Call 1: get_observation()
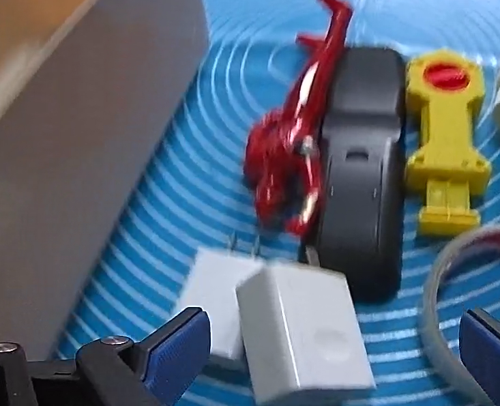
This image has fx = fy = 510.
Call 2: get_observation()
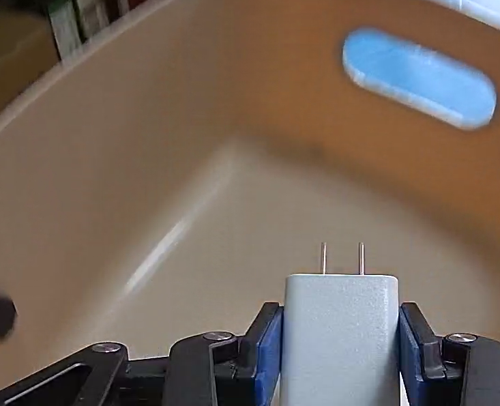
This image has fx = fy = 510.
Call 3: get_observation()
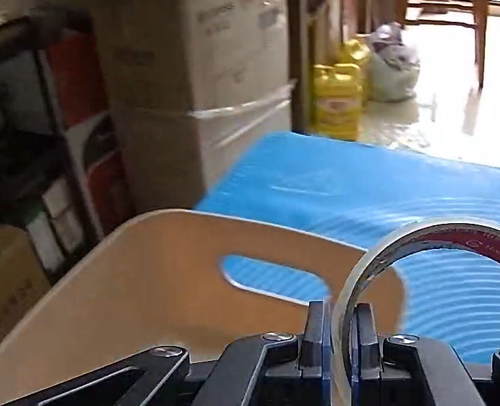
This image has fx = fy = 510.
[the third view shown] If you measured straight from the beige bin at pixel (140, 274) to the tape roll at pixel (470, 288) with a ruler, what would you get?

around 27.5 centimetres

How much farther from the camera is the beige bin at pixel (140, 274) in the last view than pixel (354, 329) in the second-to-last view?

24.5 centimetres

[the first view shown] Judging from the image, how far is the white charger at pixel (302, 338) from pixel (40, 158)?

around 12.2 centimetres

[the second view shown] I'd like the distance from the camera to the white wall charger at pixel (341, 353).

around 11.8 centimetres

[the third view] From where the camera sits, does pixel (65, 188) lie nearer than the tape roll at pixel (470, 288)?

no

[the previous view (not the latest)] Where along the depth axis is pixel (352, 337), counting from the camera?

around 11.9 centimetres

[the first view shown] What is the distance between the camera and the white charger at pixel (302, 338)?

around 17.6 centimetres

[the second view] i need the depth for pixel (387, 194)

around 27.9 centimetres

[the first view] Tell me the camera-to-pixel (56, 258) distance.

around 21.9 centimetres

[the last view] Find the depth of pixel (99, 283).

around 33.4 centimetres

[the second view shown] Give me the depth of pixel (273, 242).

around 26.8 centimetres

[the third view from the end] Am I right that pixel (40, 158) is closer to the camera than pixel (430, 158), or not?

yes

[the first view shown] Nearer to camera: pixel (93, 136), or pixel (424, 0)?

pixel (93, 136)

